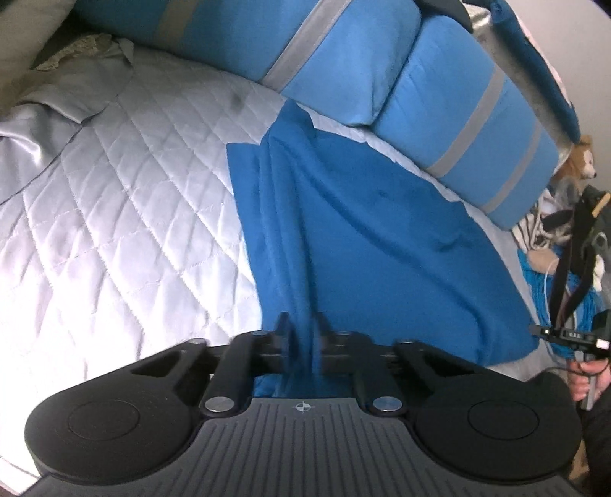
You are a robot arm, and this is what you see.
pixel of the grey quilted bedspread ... column 115, row 191
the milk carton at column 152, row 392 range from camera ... not in frame
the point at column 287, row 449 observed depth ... 4.6cm
